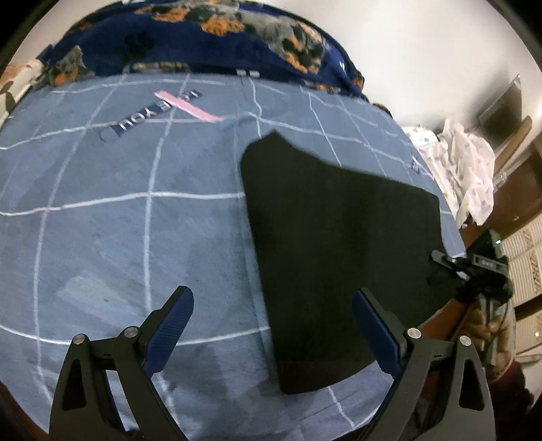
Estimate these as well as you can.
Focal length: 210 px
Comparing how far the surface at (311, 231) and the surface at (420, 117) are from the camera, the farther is the surface at (420, 117).
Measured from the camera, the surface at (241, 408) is 4.5 inches away.
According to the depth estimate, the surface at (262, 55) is 11.6 inches from the camera.
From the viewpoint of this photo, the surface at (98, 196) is 5.7 inches away.
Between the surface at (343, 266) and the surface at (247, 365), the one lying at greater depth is the surface at (343, 266).
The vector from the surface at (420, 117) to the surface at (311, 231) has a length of 42.3 inches.
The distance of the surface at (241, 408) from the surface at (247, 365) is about 1.5 inches.
